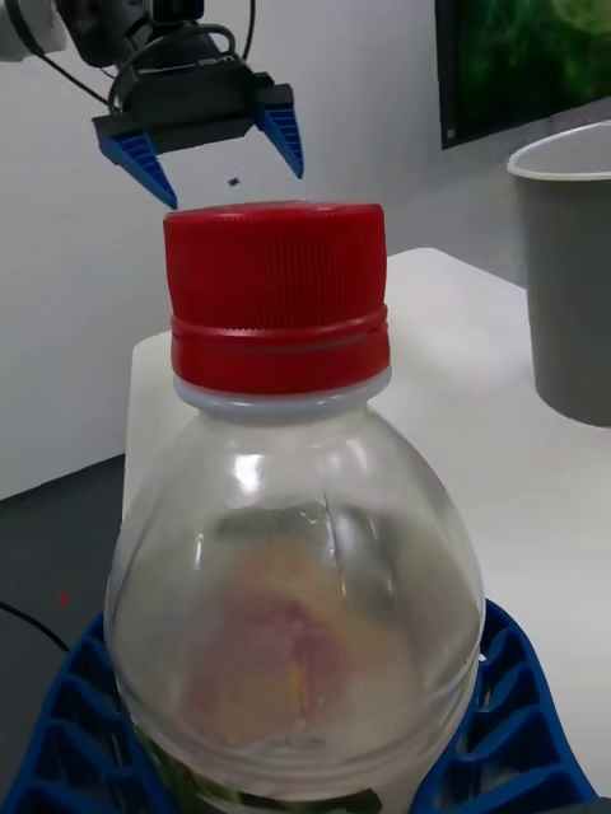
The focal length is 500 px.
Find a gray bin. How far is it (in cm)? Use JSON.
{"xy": [565, 193], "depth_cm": 35.7}
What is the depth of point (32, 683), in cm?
126.6
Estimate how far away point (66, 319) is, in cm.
170.0
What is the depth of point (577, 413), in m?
0.472
